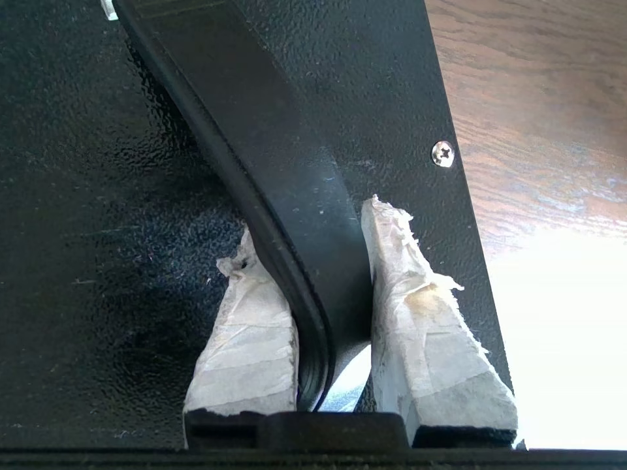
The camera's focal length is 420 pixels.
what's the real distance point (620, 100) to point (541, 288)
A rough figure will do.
10 inches
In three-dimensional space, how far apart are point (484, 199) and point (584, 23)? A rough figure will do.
9 inches
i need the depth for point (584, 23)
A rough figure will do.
20 inches
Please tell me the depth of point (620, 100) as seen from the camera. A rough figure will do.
21 inches
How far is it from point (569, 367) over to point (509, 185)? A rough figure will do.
11 inches
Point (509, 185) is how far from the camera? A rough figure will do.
21 inches
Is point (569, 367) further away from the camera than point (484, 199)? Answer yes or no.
Yes
